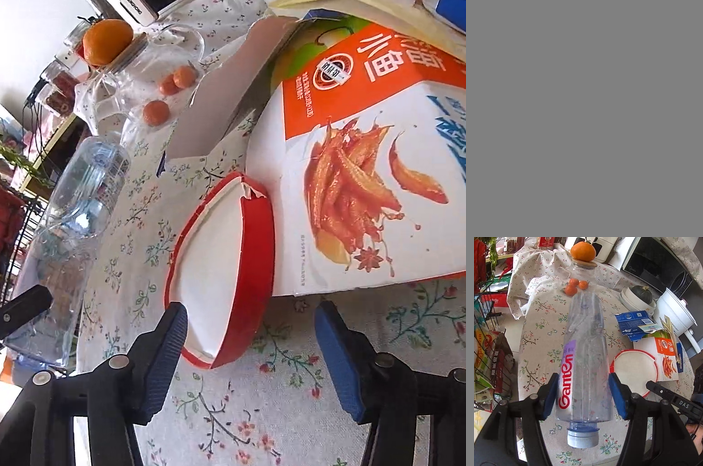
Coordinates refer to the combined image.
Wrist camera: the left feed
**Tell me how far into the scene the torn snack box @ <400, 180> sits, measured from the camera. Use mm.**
around 77 mm

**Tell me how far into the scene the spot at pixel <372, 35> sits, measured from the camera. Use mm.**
around 96 mm

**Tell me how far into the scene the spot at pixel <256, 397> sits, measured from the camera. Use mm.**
around 141 mm

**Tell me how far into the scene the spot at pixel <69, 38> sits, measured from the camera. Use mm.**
around 477 mm

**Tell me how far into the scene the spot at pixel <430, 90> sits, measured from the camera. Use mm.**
around 72 mm

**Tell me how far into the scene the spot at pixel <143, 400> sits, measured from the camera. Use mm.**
around 66 mm

